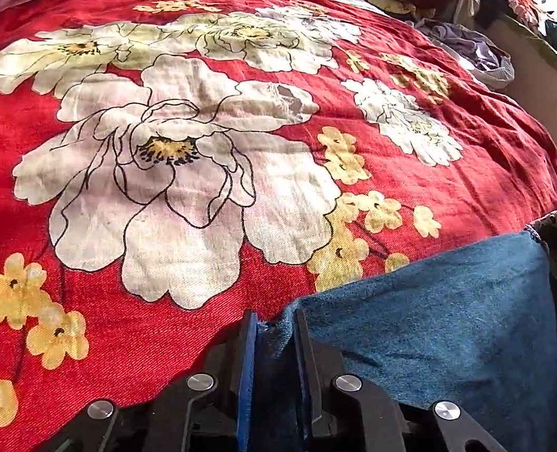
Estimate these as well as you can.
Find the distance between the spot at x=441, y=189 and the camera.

It's 19.4 centimetres away.

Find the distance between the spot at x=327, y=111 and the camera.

It's 20.0 centimetres away.

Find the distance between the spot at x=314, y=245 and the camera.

It's 13.4 centimetres away.

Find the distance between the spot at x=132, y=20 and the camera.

It's 24.4 centimetres away.

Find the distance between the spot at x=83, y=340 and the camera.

It's 8.9 centimetres away.

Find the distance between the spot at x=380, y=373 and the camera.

It's 9.4 centimetres away.

